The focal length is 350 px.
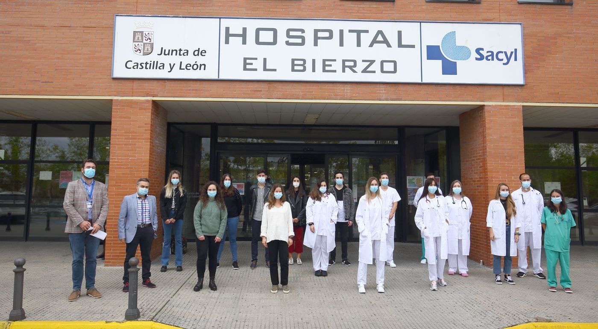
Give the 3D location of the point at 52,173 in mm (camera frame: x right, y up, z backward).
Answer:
(-7587, -276, -10781)

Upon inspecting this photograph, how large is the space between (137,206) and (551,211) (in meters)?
7.35

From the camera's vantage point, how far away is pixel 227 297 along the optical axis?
577cm

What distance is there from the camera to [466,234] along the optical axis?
282 inches

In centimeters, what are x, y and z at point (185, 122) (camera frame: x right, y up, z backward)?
(-346, 128, -1067)

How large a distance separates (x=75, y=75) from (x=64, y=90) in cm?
41

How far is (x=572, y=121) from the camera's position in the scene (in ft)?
32.9

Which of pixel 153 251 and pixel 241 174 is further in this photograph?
pixel 241 174

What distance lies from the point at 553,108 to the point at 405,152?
389cm

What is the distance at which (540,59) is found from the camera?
8.24 metres

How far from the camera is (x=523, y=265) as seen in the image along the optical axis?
7270 mm

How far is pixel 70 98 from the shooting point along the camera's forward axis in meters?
7.84

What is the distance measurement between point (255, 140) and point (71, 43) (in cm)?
514

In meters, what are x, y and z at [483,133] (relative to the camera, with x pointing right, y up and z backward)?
(4.31, 0.73, -8.18)

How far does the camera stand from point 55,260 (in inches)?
319

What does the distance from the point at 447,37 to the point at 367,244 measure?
530 centimetres

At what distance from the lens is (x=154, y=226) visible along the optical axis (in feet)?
20.6

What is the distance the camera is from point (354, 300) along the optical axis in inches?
225

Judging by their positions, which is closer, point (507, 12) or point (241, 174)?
point (507, 12)

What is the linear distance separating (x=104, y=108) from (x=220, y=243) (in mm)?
4856

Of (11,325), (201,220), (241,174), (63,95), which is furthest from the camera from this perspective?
(241,174)

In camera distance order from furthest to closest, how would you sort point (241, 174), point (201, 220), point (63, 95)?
point (241, 174)
point (63, 95)
point (201, 220)
